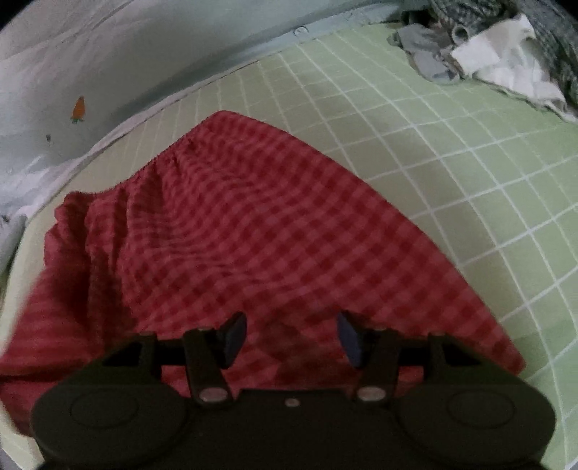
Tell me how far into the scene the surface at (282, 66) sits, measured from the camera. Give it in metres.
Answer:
0.336 metres.
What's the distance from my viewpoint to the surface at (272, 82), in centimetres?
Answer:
31.6 centimetres.
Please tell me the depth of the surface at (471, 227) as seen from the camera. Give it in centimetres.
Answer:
16.2 centimetres.
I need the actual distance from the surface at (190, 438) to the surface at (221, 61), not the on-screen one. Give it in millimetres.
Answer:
500 millimetres.
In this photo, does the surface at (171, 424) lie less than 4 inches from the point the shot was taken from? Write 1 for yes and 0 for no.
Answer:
1
